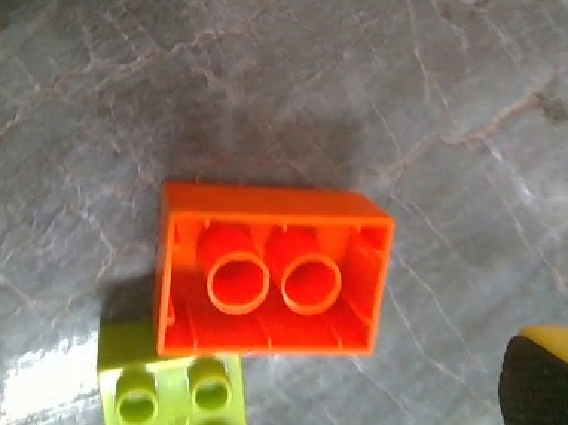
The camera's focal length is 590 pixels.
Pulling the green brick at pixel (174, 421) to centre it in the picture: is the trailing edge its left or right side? left
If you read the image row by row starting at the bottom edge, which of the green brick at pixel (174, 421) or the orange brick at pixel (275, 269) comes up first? the green brick
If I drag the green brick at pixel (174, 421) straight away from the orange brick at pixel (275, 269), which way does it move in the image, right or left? left
